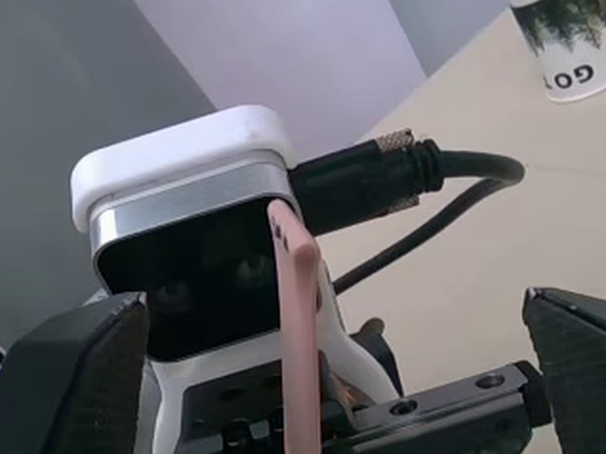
In camera coordinates, the point at <210, 378> has a depth of 0.177 m.
Judging by eye, the point at <361, 361> is 0.201 m from the camera.
The camera sees the point at <212, 378> at a depth of 0.177 m.
